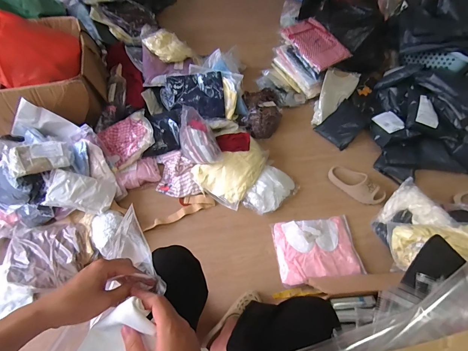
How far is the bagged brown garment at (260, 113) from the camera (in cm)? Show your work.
Endpoints: (264, 88), (264, 138)
Physical size ≈ 25.2 cm
Size in the image = 138 - 88 = 50 px
Focal length ≈ 280 px
Depth = focal length · physical size / size in the image = 280 · 25.2 / 50 = 141.1 cm
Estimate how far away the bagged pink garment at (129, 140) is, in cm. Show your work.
Endpoints: (104, 152), (151, 126)
Physical size ≈ 23.8 cm
Size in the image = √((151 - 104)² + (152 - 126)²) = 54 px
Depth = focal length · physical size / size in the image = 280 · 23.8 / 54 = 123.4 cm
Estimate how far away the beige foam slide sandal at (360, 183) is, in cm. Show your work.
Endpoints: (331, 167), (383, 201)
Physical size ≈ 27.0 cm
Size in the image = √((383 - 331)² + (201 - 167)²) = 62 px
Depth = focal length · physical size / size in the image = 280 · 27.0 / 62 = 121.9 cm
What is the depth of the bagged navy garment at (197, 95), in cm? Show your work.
Endpoints: (159, 91), (246, 108)
Physical size ≈ 41.5 cm
Size in the image = √((246 - 159)² + (108 - 91)²) = 89 px
Depth = focal length · physical size / size in the image = 280 · 41.5 / 89 = 130.6 cm
